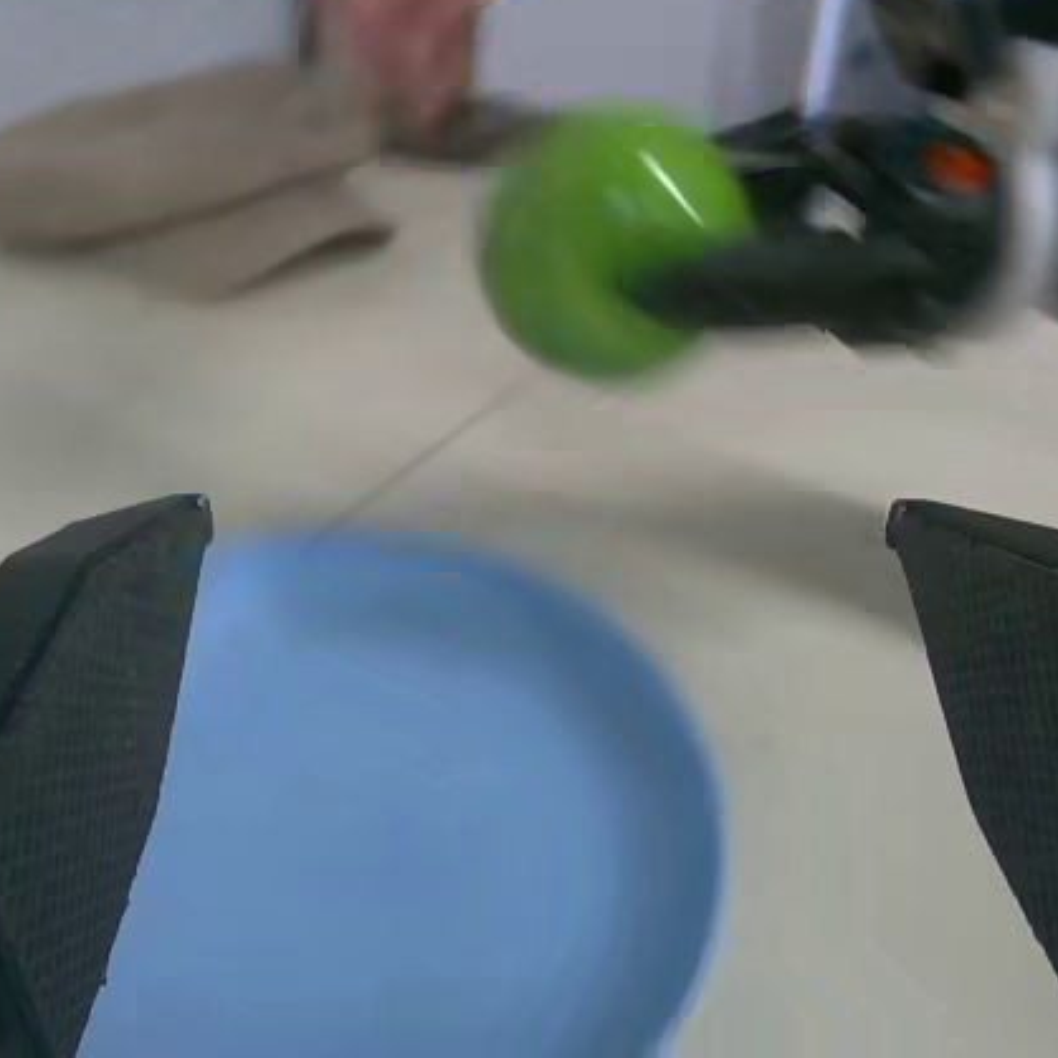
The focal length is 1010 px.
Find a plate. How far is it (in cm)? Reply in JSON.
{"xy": [408, 828], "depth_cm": 25.1}
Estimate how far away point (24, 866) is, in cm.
6.2
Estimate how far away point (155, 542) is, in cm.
8.7
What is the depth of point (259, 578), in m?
0.307
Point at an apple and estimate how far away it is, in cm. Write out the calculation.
Position in the image: (598, 236)
Opposite edges: (545, 361), (667, 117)
Apparent size = √((667 - 545)² + (361 - 117)²) = 273 px
Actual size ≈ 6.7 cm
Distance = focal length × actual size / apparent size = 1010 × 6.7 / 273 = 24.8 cm
